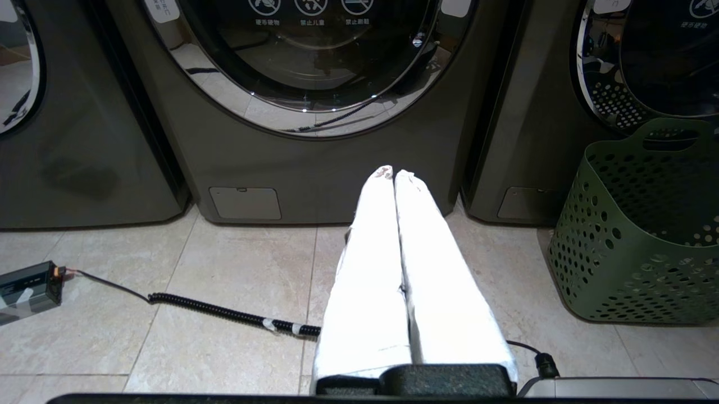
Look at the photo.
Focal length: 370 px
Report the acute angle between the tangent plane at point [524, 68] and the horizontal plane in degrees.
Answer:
90
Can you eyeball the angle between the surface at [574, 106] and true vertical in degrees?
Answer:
2
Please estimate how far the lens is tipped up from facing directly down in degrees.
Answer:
44
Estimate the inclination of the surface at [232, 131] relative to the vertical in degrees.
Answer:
1
